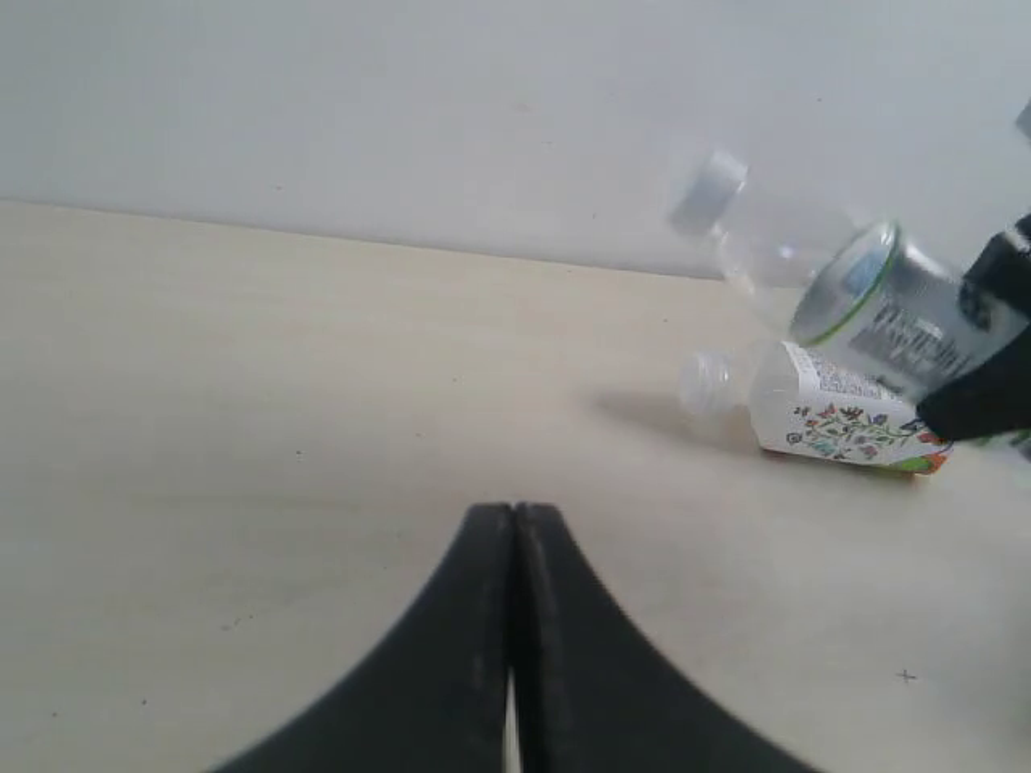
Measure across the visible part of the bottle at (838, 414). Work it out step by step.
Actual span ≈ 17.0 cm
Endpoints: (685, 366), (951, 450)
Apparent span = √((951 - 685)² + (450 - 366)²) = 279 px
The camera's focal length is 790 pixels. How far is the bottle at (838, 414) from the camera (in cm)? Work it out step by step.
Depth = focal length × actual span / apparent span = 790 × 17.0 / 279 = 48.1 cm
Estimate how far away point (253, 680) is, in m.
0.32
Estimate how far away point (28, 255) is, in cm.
52.5
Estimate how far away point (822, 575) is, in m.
0.44
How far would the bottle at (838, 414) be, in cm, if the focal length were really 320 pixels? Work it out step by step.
Depth = focal length × actual span / apparent span = 320 × 17.0 / 279 = 19.5 cm
